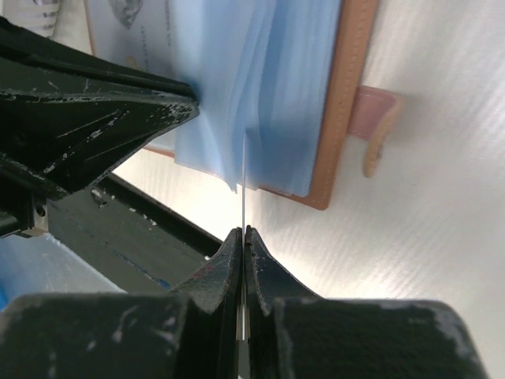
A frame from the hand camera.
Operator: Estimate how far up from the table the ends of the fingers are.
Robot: roughly 3.3 cm
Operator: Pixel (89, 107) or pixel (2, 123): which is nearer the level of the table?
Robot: pixel (89, 107)
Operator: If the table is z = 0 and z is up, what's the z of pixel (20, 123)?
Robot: roughly 7.5 cm
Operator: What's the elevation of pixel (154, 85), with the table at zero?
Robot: roughly 2.6 cm
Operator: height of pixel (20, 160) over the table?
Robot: roughly 8.1 cm
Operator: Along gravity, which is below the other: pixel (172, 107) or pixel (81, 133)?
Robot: pixel (172, 107)
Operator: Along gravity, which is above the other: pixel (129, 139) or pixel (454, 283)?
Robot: pixel (129, 139)
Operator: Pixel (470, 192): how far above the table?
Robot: roughly 0.0 cm
